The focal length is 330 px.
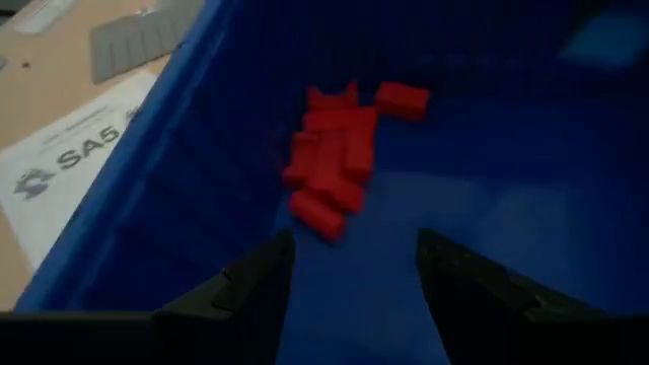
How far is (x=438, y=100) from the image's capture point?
41.1 centimetres

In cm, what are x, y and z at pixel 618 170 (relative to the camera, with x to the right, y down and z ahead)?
(30.0, -1.5, 33.4)

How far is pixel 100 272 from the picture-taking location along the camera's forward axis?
0.17 m

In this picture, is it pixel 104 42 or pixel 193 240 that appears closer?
pixel 193 240

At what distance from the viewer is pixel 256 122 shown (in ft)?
1.01

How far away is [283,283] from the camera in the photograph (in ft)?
0.29

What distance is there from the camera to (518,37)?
0.32m

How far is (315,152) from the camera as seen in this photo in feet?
1.26

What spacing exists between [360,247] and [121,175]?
9.09 inches

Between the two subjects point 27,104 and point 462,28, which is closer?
point 462,28

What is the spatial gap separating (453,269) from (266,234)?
0.29 m

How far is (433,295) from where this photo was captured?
9.2cm

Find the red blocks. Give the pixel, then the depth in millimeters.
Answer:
(333,167), 365 millimeters

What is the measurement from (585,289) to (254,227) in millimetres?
309

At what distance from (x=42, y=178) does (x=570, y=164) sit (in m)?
0.65

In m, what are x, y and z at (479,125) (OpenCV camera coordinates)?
(0.181, -0.071, 0.388)

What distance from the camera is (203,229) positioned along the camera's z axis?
24.7cm
